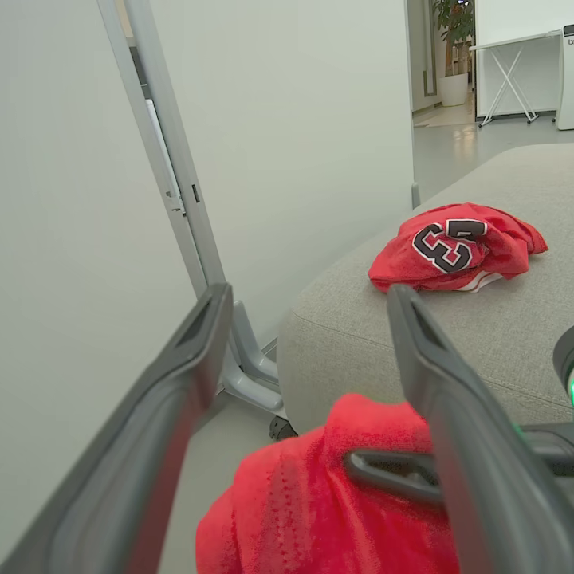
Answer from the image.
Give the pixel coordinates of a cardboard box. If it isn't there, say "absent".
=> absent
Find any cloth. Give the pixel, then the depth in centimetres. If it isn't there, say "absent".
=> (299,495), 12.7 centimeters
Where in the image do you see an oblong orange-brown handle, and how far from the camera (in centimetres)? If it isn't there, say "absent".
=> absent
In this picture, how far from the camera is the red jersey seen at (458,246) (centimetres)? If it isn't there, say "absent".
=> Somewhere near 45.7 centimeters.
